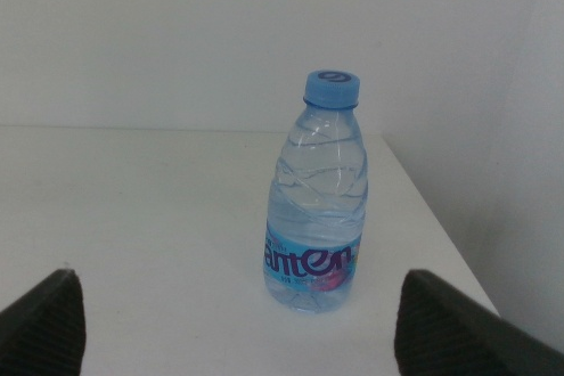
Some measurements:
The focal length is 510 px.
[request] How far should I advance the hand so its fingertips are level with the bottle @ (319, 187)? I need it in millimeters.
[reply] 202 mm more.
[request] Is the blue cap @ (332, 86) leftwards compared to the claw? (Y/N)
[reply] N
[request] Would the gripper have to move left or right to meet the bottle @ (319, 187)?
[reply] I'm going with right.
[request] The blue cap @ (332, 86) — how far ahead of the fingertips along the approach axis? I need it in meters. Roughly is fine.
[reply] 0.20 m in the pointing direction.
